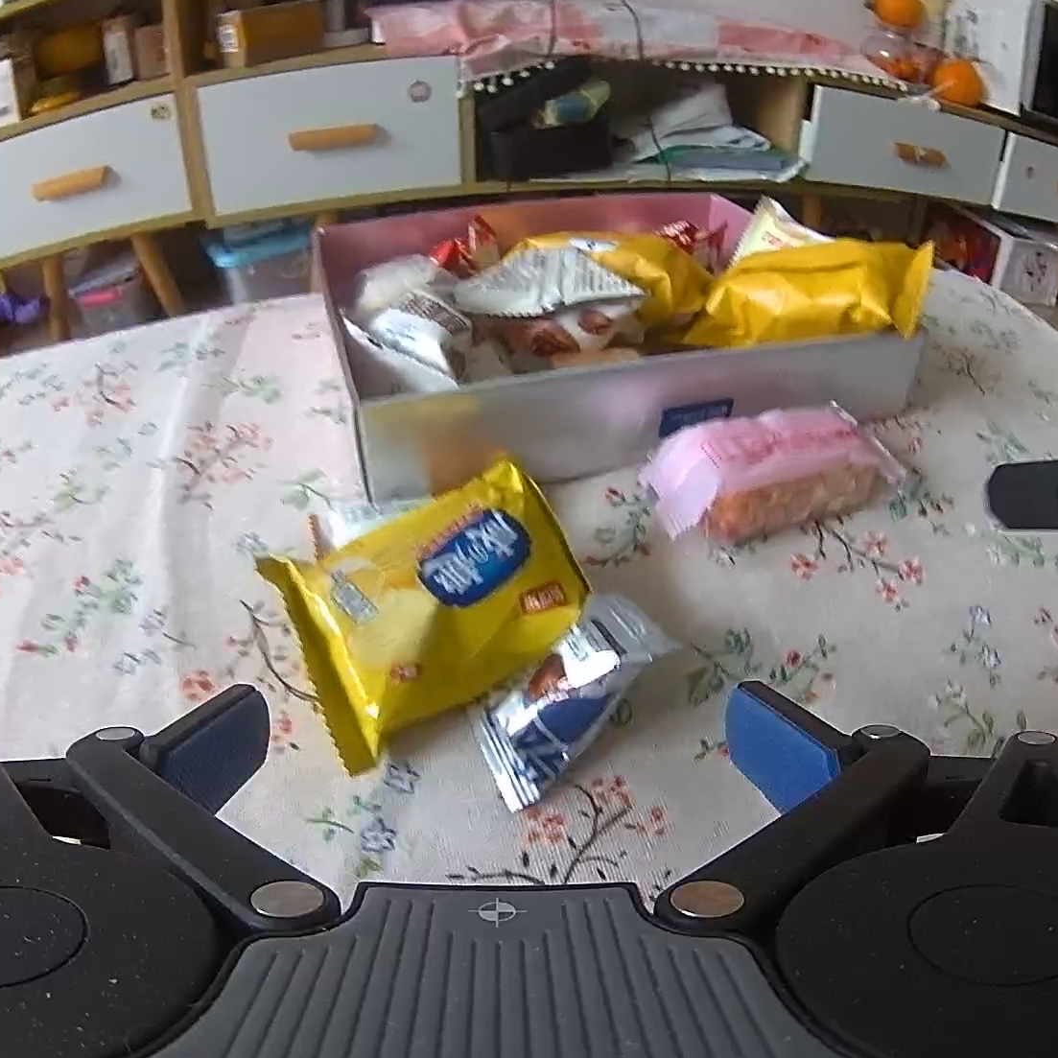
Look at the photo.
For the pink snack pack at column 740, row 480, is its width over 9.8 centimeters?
no

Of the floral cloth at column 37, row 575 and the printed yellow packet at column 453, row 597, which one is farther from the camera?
the floral cloth

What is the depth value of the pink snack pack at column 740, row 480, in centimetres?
approximately 22.5 centimeters

